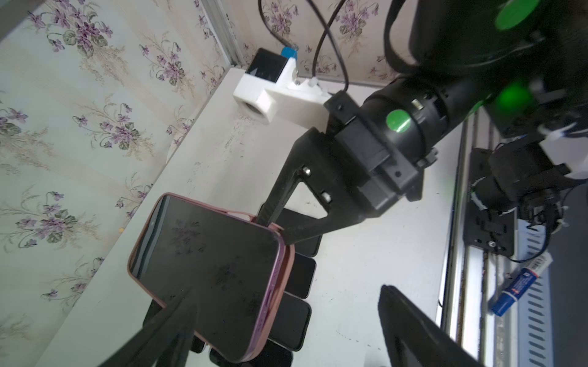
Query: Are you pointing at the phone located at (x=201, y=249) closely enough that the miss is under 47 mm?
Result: Nope
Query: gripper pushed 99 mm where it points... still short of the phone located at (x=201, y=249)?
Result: Nope
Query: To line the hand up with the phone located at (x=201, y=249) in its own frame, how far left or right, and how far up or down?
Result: Left: 65 mm and down: 22 mm
